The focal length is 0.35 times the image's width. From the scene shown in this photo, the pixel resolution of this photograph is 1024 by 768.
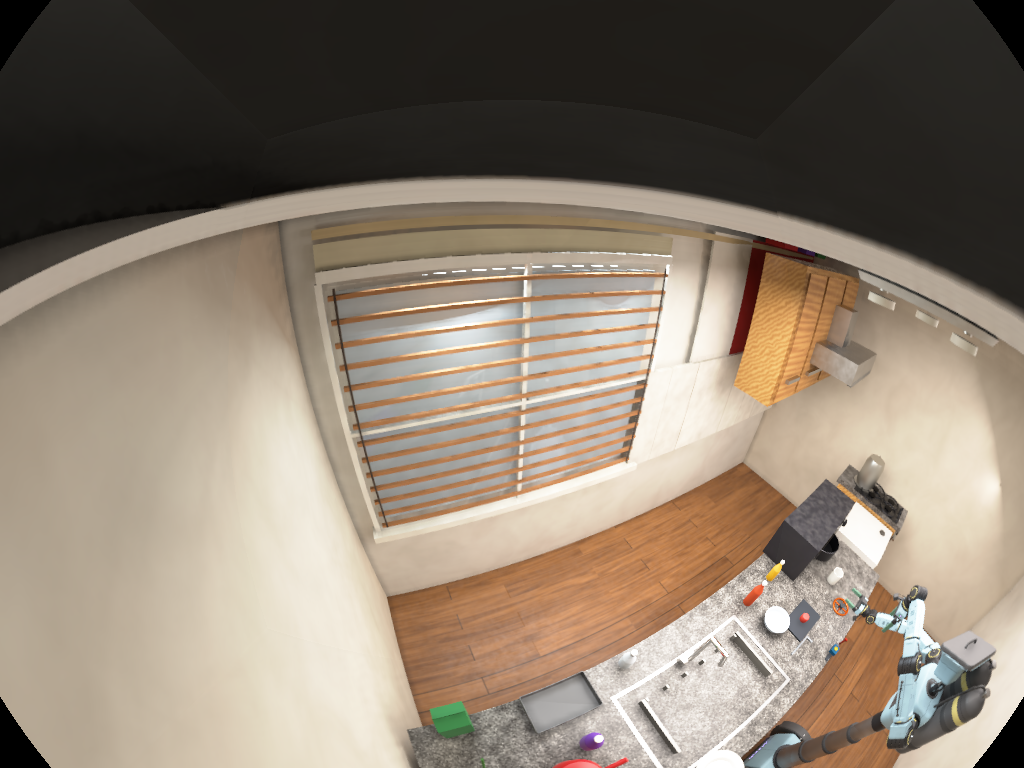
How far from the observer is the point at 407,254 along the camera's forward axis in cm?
136.6

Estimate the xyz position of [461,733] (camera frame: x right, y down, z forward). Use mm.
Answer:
(-209, 1446, 988)

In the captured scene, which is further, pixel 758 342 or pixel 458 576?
pixel 458 576

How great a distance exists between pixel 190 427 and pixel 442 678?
2431mm

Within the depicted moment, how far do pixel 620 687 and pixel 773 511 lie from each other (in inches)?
122.77

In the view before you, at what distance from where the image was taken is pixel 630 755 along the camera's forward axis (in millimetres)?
887

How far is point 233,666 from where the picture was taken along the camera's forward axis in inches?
12.59

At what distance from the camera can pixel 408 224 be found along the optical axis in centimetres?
130.1

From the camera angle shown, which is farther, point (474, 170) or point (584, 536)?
point (584, 536)

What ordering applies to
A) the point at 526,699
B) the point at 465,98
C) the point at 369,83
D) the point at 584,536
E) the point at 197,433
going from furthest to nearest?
the point at 584,536 → the point at 526,699 → the point at 197,433 → the point at 465,98 → the point at 369,83

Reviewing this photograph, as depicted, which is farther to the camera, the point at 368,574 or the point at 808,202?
the point at 368,574

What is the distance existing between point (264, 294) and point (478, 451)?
1.329m

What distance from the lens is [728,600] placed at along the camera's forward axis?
154.3 centimetres

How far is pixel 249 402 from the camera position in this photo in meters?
0.756

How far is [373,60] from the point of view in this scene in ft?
0.388

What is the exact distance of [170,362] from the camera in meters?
0.399

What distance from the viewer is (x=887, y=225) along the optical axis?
28.8 cm

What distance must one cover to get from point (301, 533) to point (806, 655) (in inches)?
98.52

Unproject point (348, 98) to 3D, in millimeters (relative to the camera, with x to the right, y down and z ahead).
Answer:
(-108, -189, 169)

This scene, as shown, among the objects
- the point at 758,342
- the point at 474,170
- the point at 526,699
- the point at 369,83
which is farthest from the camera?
the point at 758,342

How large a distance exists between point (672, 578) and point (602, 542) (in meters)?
0.736

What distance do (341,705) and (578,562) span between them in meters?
2.505

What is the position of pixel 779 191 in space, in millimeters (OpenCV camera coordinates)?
(417, -300, 399)
